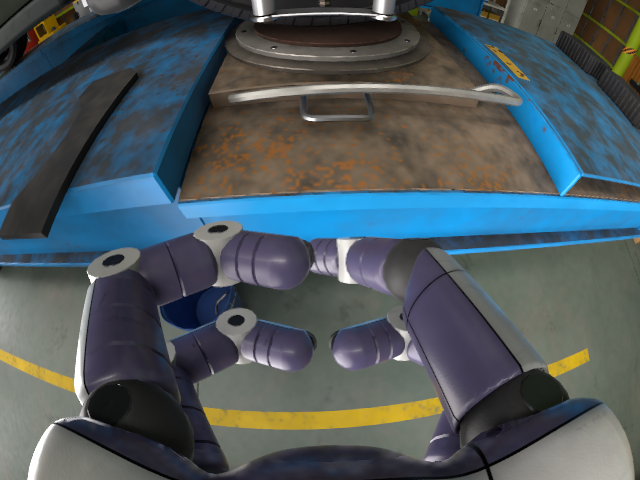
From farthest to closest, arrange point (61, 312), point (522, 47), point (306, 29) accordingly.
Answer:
point (61, 312), point (522, 47), point (306, 29)

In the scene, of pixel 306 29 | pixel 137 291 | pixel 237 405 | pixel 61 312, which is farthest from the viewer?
pixel 61 312

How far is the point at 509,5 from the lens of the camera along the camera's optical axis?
240.8 cm

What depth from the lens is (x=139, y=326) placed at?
7.0 cm

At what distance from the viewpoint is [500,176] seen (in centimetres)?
28.9

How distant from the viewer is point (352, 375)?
975mm

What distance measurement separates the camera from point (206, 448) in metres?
0.086

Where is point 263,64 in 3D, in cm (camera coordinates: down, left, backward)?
(-24.9, 8.0, -34.1)

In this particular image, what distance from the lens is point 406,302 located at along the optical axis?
0.095m

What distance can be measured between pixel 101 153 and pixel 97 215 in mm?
112

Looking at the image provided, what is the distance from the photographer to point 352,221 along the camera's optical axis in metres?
0.368

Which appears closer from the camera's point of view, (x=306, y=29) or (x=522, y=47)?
(x=306, y=29)

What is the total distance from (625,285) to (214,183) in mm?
2328

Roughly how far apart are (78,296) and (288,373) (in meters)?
1.192

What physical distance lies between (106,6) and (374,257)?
0.193 metres

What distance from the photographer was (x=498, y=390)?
0.049 meters

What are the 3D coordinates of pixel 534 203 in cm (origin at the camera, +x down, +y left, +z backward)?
(-4.8, -28.0, -29.3)

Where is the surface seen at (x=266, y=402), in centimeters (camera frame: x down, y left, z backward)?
(60.9, 20.0, -92.5)

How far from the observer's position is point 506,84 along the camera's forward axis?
1.141 feet

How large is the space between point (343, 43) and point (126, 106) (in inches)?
12.55

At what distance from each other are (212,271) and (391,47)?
1.357 feet

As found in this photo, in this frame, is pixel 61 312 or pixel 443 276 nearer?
pixel 443 276

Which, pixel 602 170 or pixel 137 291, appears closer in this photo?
pixel 137 291
